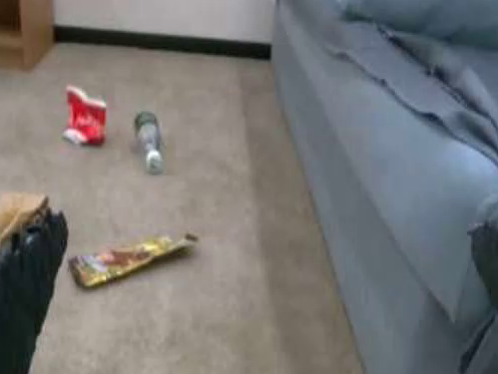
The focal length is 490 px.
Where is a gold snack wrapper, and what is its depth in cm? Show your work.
Position in the image: (91, 270)
Edges: (72, 274), (193, 246)
Size in the image = sqrt((193 - 72)^2 + (274 - 246)^2) = 124 px
True size ≈ 22.0 cm
Distance = focal length * true size / size in the image = 490 * 22.0 / 124 = 86.9 cm
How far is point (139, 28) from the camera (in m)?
1.839
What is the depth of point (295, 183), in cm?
112.9
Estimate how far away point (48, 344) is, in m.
0.684
